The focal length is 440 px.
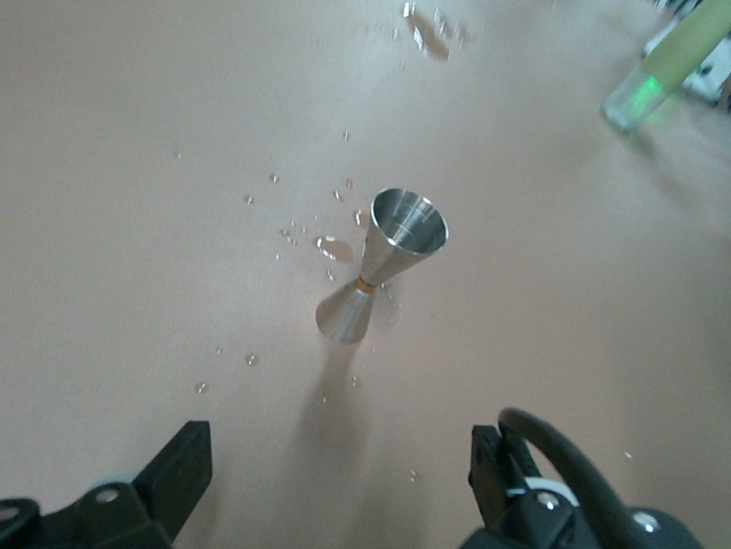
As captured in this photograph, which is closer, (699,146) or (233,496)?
(233,496)

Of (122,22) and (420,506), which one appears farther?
(122,22)

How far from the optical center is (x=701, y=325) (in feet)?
1.707

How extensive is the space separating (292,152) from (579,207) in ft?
1.225

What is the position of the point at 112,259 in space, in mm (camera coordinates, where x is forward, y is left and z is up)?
(294, 172, 14)

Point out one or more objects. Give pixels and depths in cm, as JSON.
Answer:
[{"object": "tall pale yellow-green bottle", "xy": [663, 74], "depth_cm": 69.2}, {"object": "grey metal cone-shaped cup", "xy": [383, 263], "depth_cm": 25.4}]

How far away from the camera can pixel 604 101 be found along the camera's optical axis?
2.582 feet

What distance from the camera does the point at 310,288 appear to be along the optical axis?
341 mm

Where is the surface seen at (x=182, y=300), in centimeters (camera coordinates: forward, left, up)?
(29.7, 12.6, -1.4)

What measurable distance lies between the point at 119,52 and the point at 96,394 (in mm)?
327

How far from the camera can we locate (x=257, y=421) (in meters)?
0.271

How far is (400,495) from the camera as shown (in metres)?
0.279

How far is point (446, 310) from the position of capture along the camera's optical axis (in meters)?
0.380

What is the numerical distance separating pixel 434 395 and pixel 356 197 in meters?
0.195

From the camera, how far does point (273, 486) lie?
255 mm

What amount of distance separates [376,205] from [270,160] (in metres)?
0.187

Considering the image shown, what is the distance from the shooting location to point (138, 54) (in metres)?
0.413

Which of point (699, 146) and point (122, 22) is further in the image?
point (699, 146)
